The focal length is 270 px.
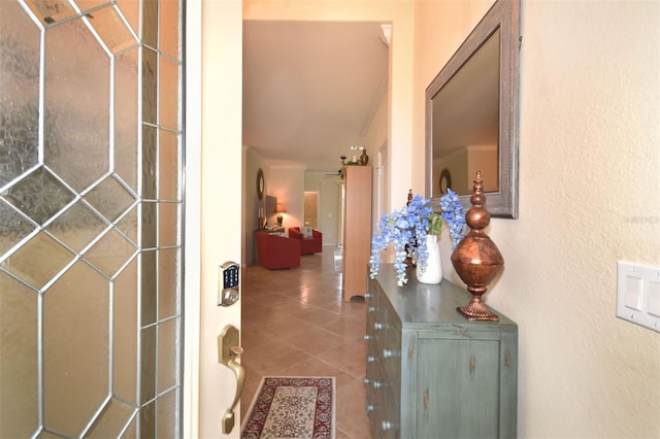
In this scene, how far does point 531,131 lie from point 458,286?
0.76 metres

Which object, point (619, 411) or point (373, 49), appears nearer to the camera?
point (619, 411)

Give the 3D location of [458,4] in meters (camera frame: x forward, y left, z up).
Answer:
(1.44, -0.68, 1.13)

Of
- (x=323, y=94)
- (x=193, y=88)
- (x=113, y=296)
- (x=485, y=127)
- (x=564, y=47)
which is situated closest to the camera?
(x=113, y=296)

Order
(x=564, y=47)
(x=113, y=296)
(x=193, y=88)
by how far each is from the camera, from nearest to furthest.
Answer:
(x=113, y=296)
(x=193, y=88)
(x=564, y=47)

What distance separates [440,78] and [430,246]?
1031 millimetres

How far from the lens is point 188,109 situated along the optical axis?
63 cm

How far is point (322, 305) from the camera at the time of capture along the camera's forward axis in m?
3.84

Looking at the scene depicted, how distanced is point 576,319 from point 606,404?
0.18 m

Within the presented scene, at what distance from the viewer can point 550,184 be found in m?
0.81

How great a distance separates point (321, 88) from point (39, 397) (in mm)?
3909

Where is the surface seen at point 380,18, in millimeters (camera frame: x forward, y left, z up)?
(2395, -439, 1771)

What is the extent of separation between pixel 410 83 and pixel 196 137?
7.09 ft

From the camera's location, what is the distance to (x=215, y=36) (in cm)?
67

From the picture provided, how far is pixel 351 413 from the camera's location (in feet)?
5.78

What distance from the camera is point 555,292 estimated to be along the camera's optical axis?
775 mm

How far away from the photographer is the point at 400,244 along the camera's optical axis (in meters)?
1.20

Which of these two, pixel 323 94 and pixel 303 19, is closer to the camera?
pixel 303 19

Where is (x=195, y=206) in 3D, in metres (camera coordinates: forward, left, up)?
(0.63, 0.31, 0.03)

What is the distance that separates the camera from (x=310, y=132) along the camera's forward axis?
5625 millimetres

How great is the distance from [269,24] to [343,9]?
69 centimetres

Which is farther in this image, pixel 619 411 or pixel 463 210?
pixel 463 210

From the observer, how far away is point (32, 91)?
0.41 m
